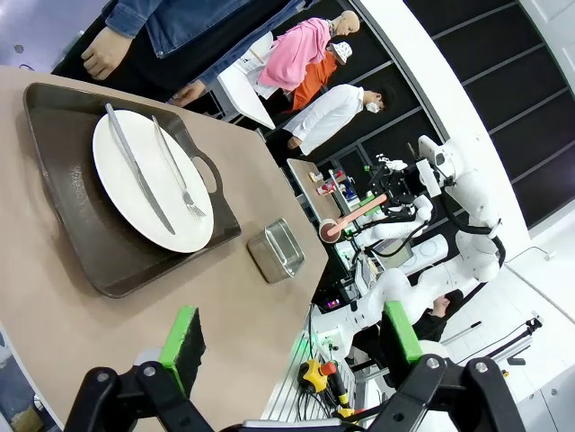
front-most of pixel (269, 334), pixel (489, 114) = pixel (269, 334)
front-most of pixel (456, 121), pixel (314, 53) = pixel (314, 53)
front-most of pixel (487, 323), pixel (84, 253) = pixel (84, 253)
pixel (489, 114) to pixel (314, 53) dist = 3.49 meters
